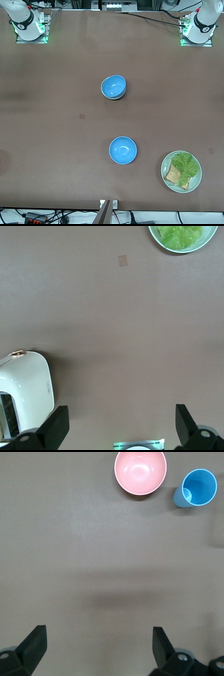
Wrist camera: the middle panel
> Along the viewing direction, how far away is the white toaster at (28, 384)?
18.4 inches
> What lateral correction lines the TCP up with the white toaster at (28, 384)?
10.5 inches left
